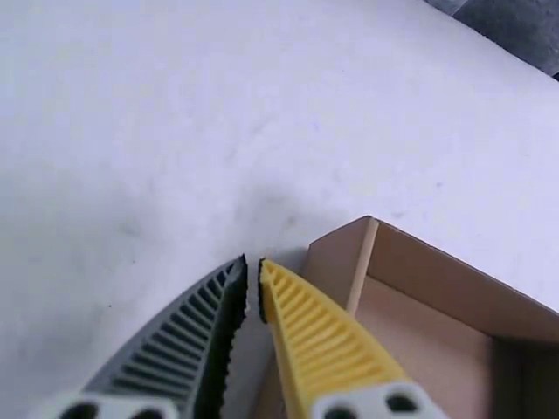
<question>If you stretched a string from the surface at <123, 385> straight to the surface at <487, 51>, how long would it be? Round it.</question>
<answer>About 0.39m.</answer>
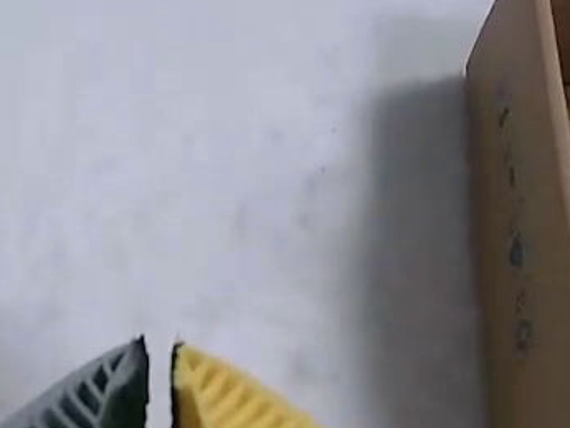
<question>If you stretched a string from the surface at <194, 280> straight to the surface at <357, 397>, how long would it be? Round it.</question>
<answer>About 0.05m.</answer>
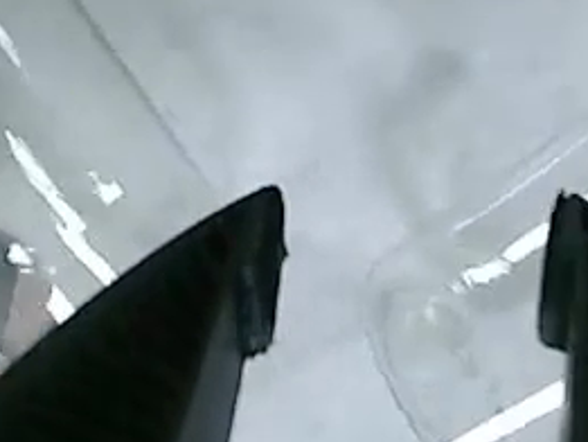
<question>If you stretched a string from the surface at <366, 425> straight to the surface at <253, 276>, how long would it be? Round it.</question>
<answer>About 0.09m.</answer>
